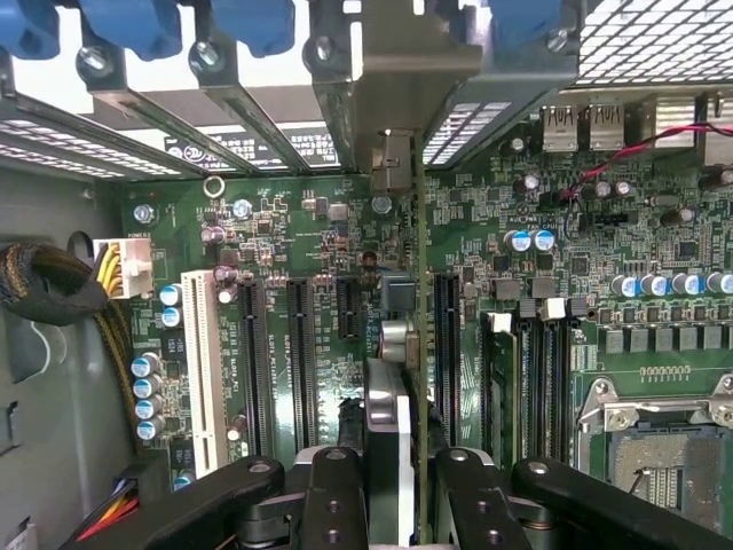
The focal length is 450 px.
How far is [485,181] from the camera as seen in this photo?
0.19 meters

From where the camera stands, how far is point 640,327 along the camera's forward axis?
0.19 meters

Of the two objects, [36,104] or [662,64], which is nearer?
[36,104]

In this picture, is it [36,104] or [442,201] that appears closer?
[36,104]

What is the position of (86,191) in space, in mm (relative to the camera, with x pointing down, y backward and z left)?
(-35, -178, 111)

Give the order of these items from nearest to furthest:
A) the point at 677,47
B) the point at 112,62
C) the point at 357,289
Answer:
the point at 112,62
the point at 677,47
the point at 357,289

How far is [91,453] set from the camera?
17.4 cm

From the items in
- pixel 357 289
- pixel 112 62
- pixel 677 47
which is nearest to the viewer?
pixel 112 62

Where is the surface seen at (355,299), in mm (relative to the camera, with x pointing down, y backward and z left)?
(8, -183, 4)

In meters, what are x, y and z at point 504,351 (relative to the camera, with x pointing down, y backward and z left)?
(0.027, -0.171, -0.053)

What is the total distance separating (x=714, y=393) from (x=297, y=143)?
20.4cm

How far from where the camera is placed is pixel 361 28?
7.8 centimetres

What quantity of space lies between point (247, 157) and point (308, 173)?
0.04m

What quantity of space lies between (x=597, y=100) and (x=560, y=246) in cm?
5.9

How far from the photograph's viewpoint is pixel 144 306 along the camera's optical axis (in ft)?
0.63

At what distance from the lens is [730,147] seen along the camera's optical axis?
0.518 feet

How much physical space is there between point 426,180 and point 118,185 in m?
0.13

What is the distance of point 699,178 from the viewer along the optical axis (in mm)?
187

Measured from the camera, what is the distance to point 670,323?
19.2 centimetres

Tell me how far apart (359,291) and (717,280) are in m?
0.15

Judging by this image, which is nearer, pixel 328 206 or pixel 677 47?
pixel 677 47

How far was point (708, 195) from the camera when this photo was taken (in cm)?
18.8

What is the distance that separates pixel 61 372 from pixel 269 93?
136mm
